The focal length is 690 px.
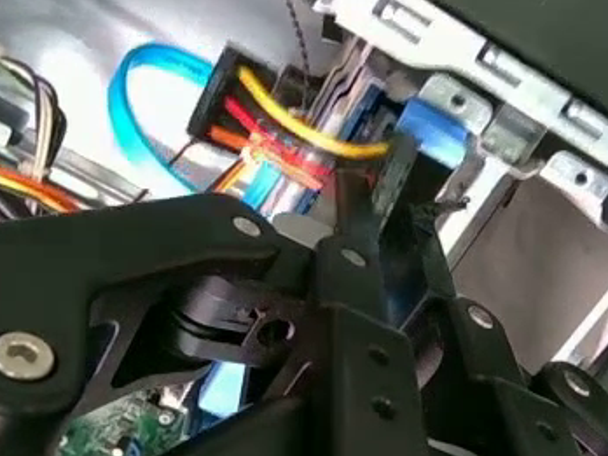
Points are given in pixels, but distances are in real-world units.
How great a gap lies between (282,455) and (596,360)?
117mm

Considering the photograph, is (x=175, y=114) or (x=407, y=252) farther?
(x=175, y=114)

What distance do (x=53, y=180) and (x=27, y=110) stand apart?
3.5cm

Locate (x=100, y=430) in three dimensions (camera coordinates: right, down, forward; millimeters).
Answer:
(-107, 107, 360)

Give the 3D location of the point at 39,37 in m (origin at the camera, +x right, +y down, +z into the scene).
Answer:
(-0.117, -0.084, 0.313)

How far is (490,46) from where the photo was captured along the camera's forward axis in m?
0.145

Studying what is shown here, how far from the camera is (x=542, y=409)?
0.321 feet

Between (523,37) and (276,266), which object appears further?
(523,37)

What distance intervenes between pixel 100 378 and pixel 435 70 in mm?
101

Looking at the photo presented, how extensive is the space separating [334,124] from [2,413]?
4.95 inches

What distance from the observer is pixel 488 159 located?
0.552 ft

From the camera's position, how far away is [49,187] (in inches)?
9.35

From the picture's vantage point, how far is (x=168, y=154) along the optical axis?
0.328 metres

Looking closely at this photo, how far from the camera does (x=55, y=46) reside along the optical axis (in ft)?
1.031

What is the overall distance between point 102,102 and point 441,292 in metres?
0.236

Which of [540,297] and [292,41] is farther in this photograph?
[292,41]

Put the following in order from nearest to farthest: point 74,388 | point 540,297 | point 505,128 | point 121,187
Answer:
point 74,388 → point 505,128 → point 540,297 → point 121,187

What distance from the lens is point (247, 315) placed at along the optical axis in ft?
0.364

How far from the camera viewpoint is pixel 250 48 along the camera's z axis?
0.311m

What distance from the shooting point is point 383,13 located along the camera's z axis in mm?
144

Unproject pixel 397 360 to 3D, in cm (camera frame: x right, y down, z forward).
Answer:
(1.3, 1.8, 9.2)

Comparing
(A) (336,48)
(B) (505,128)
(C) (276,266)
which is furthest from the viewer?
(A) (336,48)

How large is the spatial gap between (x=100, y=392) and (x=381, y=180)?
0.082 metres
